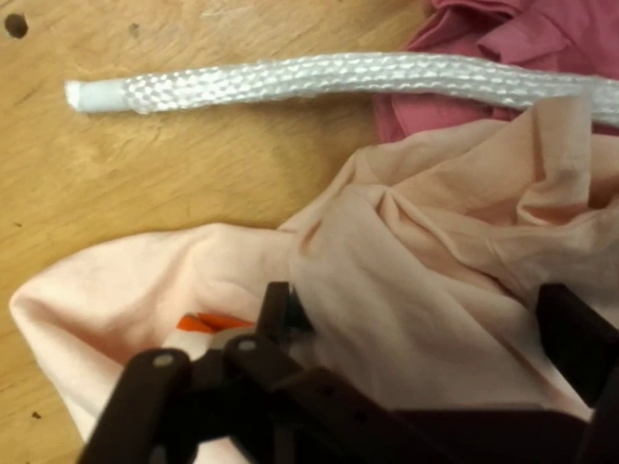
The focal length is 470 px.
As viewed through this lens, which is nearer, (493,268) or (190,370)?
(190,370)

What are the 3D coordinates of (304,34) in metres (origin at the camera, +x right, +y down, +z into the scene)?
(-0.002, -0.081, 0.193)

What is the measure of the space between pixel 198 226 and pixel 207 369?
0.351ft

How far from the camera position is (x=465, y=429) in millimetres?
89

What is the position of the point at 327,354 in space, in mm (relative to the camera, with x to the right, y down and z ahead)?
(6, 41, 158)

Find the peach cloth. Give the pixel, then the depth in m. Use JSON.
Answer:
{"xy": [362, 244], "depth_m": 0.148}

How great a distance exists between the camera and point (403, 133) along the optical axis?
17.9cm

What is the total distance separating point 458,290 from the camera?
0.474ft

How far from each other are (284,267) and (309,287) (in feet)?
0.143

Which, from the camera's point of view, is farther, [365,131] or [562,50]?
[365,131]

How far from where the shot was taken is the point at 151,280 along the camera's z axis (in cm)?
20.5

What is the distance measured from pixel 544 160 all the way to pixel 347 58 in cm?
7.3

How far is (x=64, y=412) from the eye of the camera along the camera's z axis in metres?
0.237

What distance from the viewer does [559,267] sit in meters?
0.144

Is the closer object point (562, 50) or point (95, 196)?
point (562, 50)

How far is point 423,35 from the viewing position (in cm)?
17.8

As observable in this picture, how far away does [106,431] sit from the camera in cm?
8.8

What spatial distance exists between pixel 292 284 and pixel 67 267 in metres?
0.106
